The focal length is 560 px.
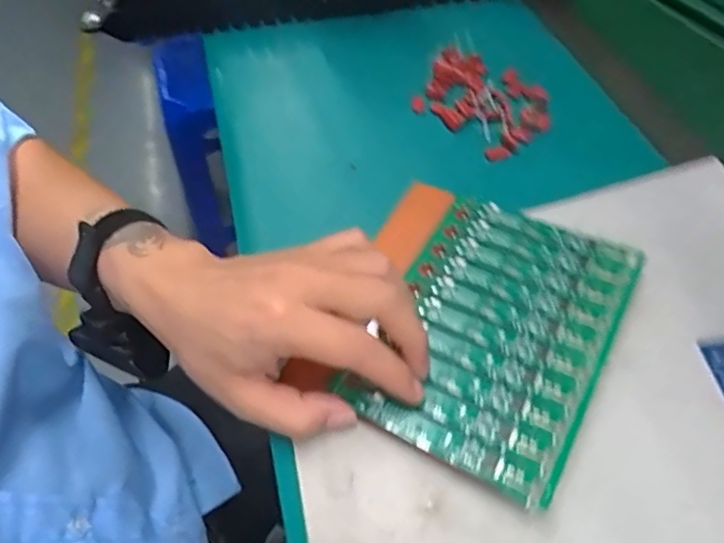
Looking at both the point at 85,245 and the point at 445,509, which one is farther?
the point at 85,245

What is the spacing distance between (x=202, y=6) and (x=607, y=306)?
18.05 inches

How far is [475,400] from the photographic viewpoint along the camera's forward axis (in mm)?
289

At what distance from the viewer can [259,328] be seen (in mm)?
267

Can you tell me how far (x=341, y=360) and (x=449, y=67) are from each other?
0.293 m

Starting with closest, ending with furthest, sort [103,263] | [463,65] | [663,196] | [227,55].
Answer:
[103,263]
[663,196]
[463,65]
[227,55]

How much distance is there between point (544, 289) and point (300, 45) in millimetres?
328

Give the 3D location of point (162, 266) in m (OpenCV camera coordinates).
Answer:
(-0.112, -0.003, 0.317)

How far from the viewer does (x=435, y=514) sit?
27.1 cm

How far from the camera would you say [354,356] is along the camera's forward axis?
26.9cm

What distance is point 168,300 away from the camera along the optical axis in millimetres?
298

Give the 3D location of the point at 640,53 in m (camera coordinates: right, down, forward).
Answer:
(0.284, -0.223, 0.575)

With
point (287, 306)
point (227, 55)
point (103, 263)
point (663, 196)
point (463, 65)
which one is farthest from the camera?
point (227, 55)

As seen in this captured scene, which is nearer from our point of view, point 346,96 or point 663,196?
point 663,196

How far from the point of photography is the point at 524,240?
347 millimetres

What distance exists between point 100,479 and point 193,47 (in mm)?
788

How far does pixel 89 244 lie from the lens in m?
0.339

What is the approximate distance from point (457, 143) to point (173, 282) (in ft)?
0.765

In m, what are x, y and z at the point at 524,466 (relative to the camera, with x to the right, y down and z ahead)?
(0.077, 0.092, 0.266)

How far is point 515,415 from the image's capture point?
28.2 centimetres

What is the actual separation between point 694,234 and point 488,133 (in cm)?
15.4

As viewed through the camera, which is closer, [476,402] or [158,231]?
[476,402]

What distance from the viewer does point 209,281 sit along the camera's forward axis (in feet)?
0.971
